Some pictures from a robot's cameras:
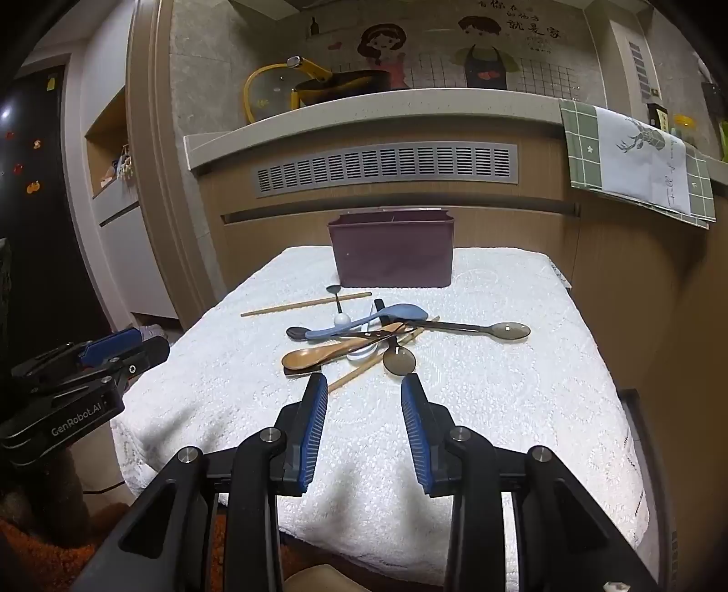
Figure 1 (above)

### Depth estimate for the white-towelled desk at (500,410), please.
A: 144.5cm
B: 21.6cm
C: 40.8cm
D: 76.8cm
B

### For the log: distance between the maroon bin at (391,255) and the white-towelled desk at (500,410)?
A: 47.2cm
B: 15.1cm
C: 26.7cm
C

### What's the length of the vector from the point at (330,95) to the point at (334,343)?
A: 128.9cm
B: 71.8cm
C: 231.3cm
B

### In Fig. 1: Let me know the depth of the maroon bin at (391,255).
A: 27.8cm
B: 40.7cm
B

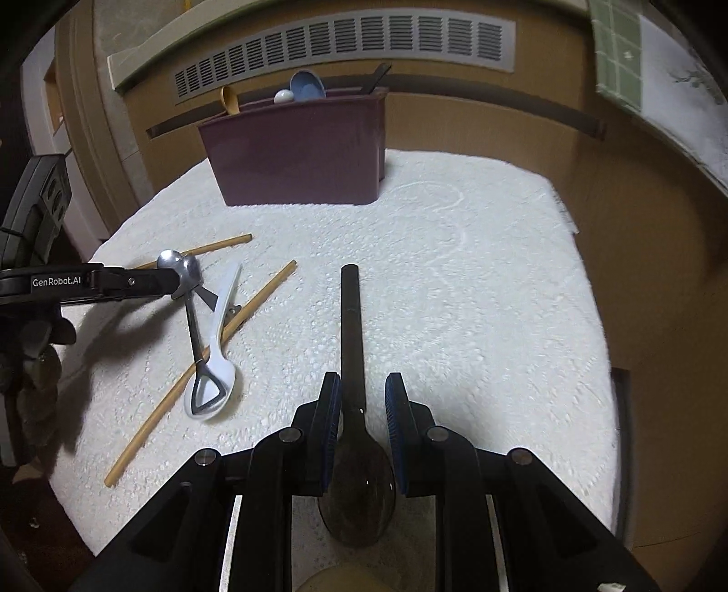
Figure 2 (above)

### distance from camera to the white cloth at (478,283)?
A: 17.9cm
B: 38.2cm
A

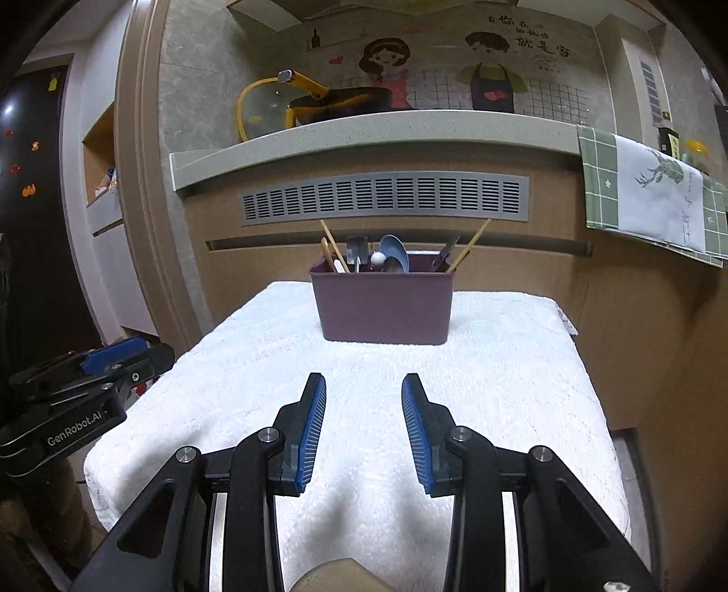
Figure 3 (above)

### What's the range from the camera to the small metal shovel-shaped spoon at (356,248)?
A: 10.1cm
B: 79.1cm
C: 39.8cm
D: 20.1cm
C

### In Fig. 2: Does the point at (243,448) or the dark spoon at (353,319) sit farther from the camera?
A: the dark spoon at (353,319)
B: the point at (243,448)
A

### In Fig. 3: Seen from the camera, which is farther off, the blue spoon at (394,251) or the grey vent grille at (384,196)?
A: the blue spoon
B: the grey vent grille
B

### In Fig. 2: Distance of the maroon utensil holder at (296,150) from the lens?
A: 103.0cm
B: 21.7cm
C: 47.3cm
B

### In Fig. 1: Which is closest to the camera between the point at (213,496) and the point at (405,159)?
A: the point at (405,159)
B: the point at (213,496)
B

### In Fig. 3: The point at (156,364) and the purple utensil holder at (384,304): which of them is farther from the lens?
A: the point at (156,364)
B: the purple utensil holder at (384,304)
B

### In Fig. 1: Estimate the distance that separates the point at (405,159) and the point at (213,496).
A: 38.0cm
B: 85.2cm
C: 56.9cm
C

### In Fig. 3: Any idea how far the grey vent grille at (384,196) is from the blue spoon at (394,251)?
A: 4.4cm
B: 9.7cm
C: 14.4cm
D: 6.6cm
C

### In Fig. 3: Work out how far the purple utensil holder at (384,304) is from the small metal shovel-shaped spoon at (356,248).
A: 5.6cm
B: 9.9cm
B

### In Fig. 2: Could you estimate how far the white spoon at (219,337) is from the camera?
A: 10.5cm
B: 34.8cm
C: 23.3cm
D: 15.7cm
D

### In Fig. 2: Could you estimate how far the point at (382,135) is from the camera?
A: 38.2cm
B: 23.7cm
B

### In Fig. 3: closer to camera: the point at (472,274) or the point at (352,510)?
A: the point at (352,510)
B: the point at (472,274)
A

